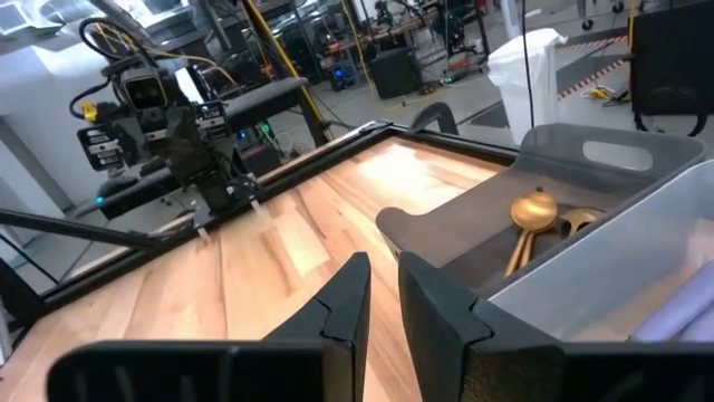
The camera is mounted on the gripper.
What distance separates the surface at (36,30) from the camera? 4.46m
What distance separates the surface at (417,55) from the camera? 4.79m
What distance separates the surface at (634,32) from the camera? 1.85m
